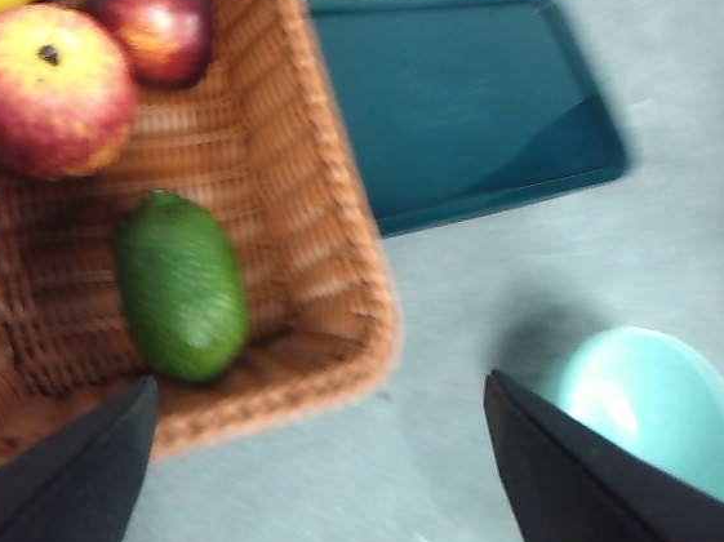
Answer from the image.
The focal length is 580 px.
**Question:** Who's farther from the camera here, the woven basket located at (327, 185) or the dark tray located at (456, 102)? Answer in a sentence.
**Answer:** Checking the woven basket located at (327, 185) against the dark tray located at (456, 102), the farther from the camera turns out to be the dark tray.

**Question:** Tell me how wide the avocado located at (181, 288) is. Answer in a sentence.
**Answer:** To grasp the avocado located at (181, 288), the gripper must open about 2.0 inches.

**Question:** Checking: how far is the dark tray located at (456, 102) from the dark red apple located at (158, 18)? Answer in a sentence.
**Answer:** Between the dark tray located at (456, 102) and the dark red apple located at (158, 18), the distance is 8.2 inches.

